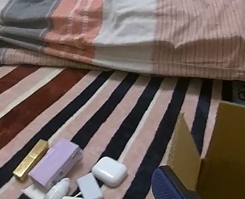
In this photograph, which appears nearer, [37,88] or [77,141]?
[77,141]

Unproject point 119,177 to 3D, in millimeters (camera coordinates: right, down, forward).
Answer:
(0, 120, 330)

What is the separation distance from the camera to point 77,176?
342 mm

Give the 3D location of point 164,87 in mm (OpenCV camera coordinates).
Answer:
(111, -31, 574)

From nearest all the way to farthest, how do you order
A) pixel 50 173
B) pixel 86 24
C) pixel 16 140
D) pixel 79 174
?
pixel 50 173 < pixel 79 174 < pixel 16 140 < pixel 86 24

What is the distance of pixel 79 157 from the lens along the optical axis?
0.352 metres

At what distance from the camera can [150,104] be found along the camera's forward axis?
510mm

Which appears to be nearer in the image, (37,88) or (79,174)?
(79,174)

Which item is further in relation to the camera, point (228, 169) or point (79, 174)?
point (79, 174)

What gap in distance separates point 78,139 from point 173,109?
0.225 metres

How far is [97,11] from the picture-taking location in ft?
1.958

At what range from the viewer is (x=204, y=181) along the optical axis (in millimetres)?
260

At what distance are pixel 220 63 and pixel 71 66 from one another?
410mm

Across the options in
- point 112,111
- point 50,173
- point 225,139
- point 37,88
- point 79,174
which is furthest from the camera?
point 37,88

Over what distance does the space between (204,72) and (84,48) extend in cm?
32.5

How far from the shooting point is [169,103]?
514mm

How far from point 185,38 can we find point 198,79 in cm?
14.5

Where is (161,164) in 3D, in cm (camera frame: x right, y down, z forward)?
(7.1, 10.9, 36.6)

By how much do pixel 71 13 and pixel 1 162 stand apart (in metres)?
0.459

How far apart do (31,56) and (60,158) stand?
42.1 centimetres

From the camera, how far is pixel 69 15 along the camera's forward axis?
602mm

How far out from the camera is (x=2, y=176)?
12.48 inches

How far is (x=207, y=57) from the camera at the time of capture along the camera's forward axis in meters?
0.502
